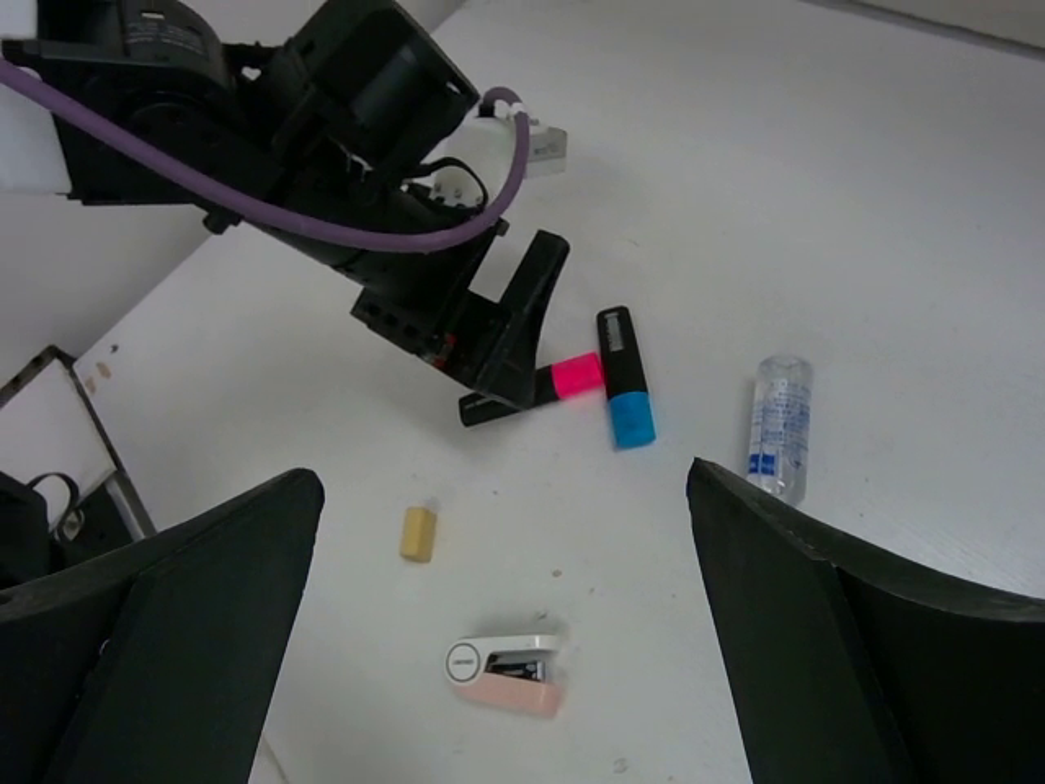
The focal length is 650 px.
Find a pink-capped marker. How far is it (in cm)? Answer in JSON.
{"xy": [575, 376], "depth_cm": 43.6}
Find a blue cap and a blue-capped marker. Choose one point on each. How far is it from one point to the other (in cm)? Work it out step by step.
Blue cap: pixel (629, 409), depth ≈ 41.1 cm
Blue-capped marker: pixel (618, 347), depth ≈ 43.7 cm
Difference across the image ≈ 4.2 cm
Depth difference = 43.7 - 41.1 = 2.6 cm
Total distance = sqrt(difference across the image^2 + depth difference^2) = sqrt(4.2^2 + 2.6^2) = 4.9 cm
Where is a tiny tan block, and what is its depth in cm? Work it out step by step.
Position in the image: (418, 526)
Edge pixels: (414, 560), (423, 508)
Size in pixels = sqrt((423 - 414)^2 + (560 - 508)^2) = 53 px
Actual size ≈ 3.3 cm
Depth = focal length * actual size / size in pixels = 650 * 3.3 / 53 = 40.5 cm
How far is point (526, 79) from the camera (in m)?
0.62
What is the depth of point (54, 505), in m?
0.56
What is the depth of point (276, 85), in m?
0.27
